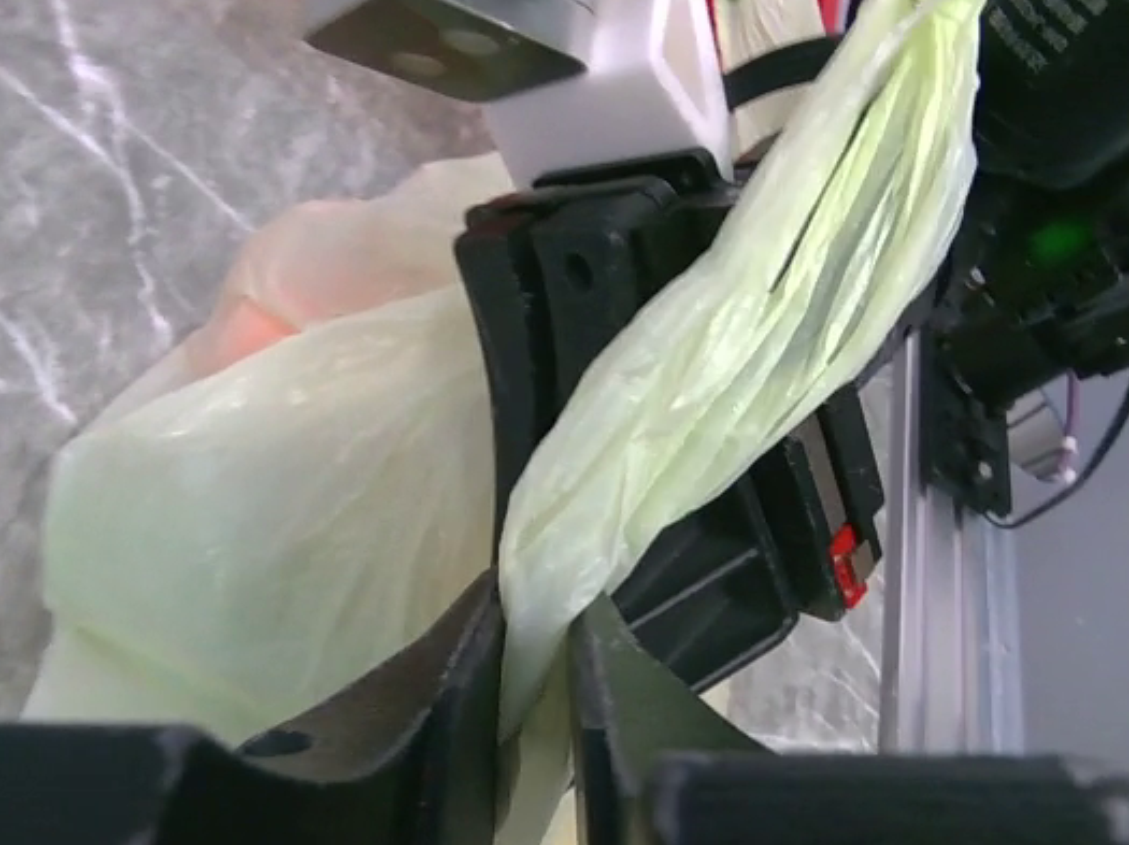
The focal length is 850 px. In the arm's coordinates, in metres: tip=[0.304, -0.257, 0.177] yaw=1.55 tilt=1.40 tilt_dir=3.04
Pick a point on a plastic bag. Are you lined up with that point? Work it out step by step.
Plastic bag: pixel (749, 338)
Going straight down, the gripper lands at: (540, 593)
Offset right in the picture ~ 0.012 m
Offset up in the picture ~ 0.027 m
Picture right, in the arm's axes = (cos(yaw), sin(yaw)) = (cos(1.55), sin(1.55)) = (0.021, 1.000)
Picture up, in the arm's axes = (-sin(yaw), cos(yaw)) = (-1.000, 0.021)
Move = offset right * picture right + offset up * picture up = 0.012 * (0.021, 1.000) + 0.027 * (-1.000, 0.021) = (-0.027, 0.013) m
Target = tip + move = (0.304, -0.257) + (-0.027, 0.013) = (0.277, -0.244) m
Distance to move = sqrt((-0.027)**2 + 0.013**2) = 0.030 m
Lined up (within 0.02 m)? 0.030 >= 0.02, so no
